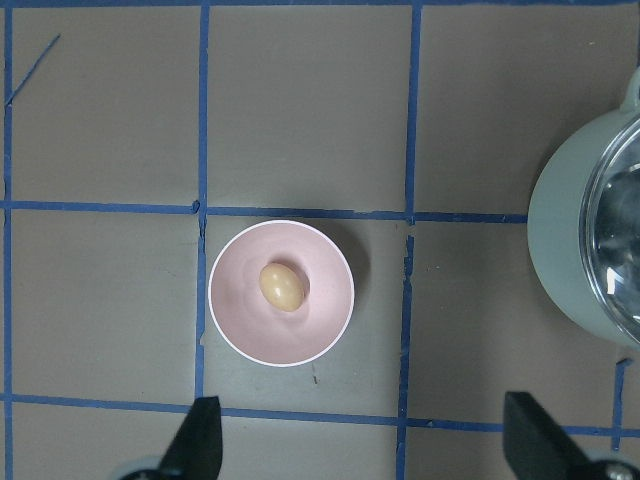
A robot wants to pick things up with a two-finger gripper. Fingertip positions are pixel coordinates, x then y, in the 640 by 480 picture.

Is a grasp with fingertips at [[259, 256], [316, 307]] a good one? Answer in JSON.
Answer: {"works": true}

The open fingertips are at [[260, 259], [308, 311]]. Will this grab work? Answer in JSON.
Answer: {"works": true}

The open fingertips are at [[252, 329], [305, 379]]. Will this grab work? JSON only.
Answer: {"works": false, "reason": "slips"}

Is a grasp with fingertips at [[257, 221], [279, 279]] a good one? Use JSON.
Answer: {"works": true}

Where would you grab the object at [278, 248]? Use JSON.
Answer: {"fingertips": [[288, 292], [341, 344]]}

